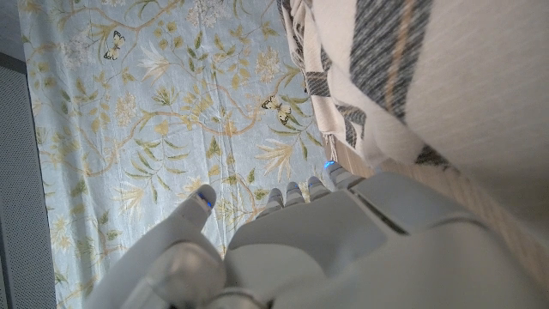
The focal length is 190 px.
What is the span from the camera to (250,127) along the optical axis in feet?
1.759

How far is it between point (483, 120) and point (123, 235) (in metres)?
0.717

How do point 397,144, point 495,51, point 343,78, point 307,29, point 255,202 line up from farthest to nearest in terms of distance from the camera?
point 255,202 → point 307,29 → point 343,78 → point 397,144 → point 495,51

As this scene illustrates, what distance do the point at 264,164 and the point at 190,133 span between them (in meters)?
0.230

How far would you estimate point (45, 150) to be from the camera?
57.4cm

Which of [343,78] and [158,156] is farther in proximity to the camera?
[158,156]

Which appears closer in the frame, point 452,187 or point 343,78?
point 452,187

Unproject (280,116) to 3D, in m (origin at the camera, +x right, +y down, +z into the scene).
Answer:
(0.029, -0.110, 0.532)

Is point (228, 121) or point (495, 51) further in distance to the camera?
point (228, 121)

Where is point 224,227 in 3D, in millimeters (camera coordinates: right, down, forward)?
(-126, 173, 524)

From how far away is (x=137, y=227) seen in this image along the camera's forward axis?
0.541 metres

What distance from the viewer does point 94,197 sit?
1.822 feet

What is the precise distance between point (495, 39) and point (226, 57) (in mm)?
579

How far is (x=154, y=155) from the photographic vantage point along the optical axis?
21.69 inches

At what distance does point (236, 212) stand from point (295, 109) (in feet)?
1.011

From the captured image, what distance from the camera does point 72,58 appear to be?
0.591 m

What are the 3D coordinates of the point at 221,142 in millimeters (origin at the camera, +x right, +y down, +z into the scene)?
(-137, -42, 539)

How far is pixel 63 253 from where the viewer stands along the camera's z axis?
549mm

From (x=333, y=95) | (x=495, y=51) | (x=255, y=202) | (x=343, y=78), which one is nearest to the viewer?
(x=495, y=51)

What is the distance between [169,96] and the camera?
0.559 metres

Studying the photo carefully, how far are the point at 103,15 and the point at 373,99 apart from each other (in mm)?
844

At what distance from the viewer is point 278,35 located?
547mm

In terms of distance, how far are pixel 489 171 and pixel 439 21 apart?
0.059 meters
